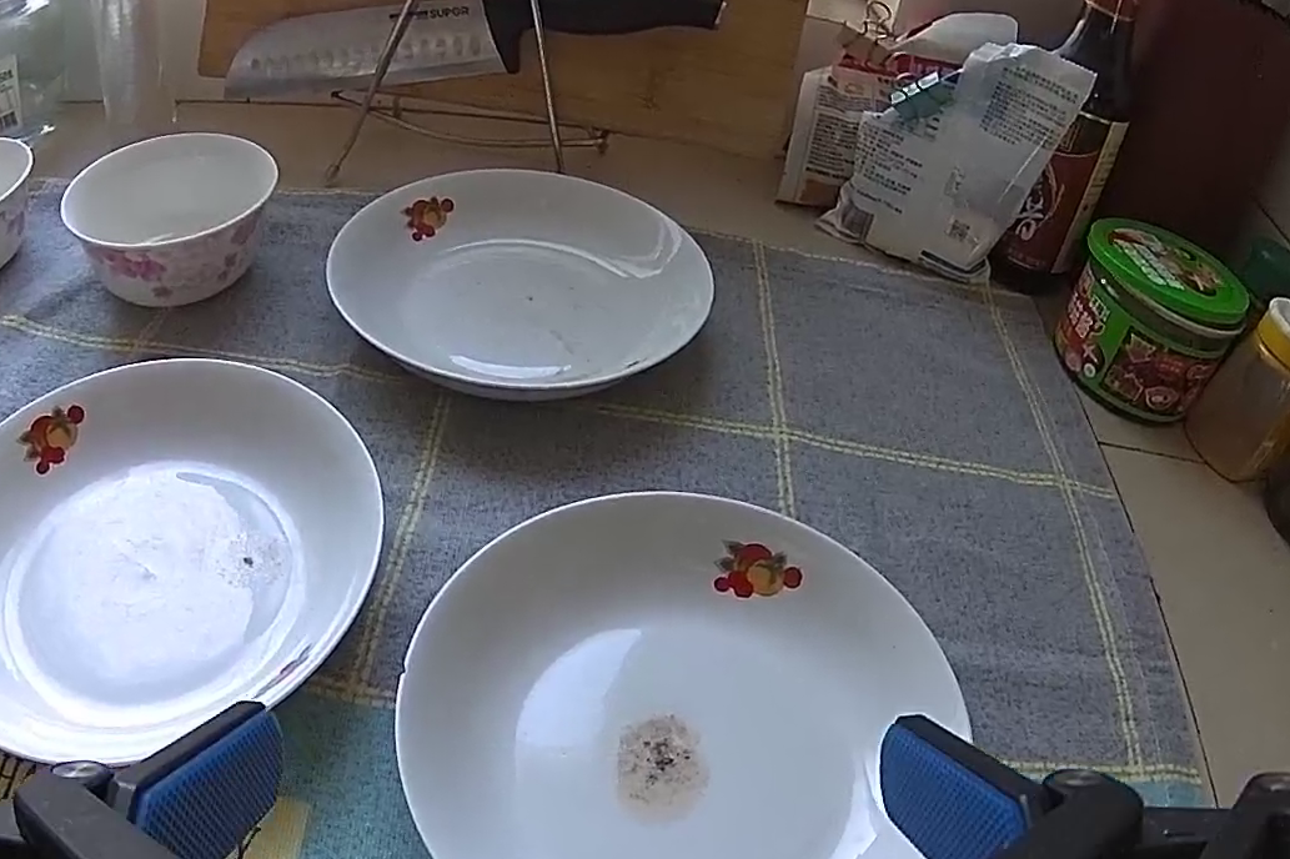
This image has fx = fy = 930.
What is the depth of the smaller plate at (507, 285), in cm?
43.5
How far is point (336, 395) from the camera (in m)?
0.399
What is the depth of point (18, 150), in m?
0.434
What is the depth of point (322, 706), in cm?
29.9
